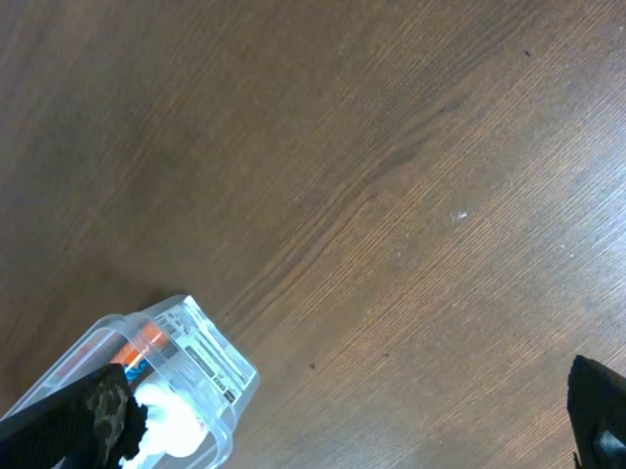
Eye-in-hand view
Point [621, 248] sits 0.300 metres from the camera.
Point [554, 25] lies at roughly 0.284 metres from the camera.
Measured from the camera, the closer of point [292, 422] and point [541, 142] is point [541, 142].
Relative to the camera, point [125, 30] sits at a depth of 0.360 metres.
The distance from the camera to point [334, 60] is 0.324 metres.
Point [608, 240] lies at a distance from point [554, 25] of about 0.159 metres.
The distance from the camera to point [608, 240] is 0.301 metres.
